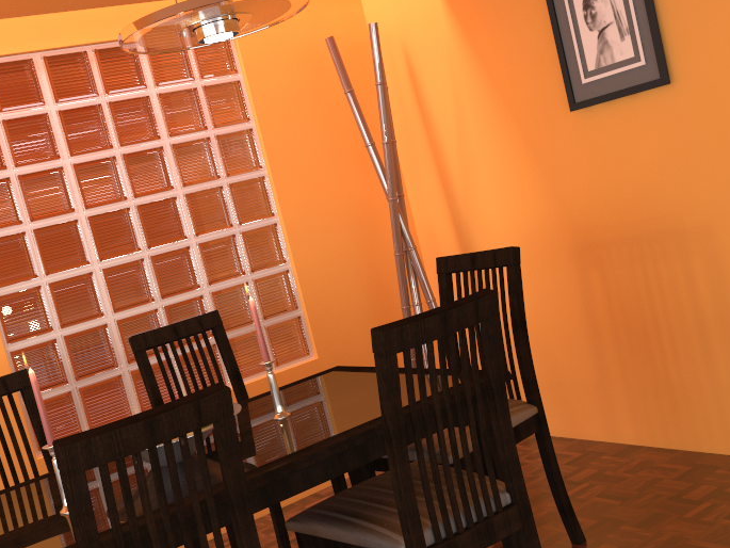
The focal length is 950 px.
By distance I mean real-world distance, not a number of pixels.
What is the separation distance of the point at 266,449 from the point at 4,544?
0.53m

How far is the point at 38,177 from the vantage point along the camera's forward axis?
2962 mm

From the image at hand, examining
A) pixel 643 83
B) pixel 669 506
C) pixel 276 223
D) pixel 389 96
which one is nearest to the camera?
pixel 669 506

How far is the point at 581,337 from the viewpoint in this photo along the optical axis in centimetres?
324

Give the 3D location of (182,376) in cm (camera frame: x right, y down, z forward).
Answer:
(-52, 29, 264)

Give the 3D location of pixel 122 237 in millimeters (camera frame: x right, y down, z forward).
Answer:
(-810, -123, 3111)

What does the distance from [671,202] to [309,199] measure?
4.26 feet

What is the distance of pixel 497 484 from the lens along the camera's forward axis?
1.87 meters

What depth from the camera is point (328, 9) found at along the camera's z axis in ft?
11.9

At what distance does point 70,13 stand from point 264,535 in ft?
6.00

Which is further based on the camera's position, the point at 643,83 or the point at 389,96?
the point at 389,96

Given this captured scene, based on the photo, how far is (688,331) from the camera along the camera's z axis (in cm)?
289

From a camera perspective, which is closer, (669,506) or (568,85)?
(669,506)

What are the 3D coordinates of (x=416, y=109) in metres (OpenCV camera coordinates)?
(0.19, -0.62, 3.62)

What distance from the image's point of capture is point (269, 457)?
1.83 metres

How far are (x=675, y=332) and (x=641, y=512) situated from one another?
1.97ft

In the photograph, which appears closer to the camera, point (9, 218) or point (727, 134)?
point (727, 134)

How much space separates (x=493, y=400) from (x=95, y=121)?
6.09ft

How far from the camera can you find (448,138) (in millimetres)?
3516

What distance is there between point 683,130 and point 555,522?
1.16 meters

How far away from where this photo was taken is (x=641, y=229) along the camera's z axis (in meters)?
2.94

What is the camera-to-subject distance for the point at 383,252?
3.70m

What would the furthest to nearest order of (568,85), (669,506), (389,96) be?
1. (389,96)
2. (568,85)
3. (669,506)
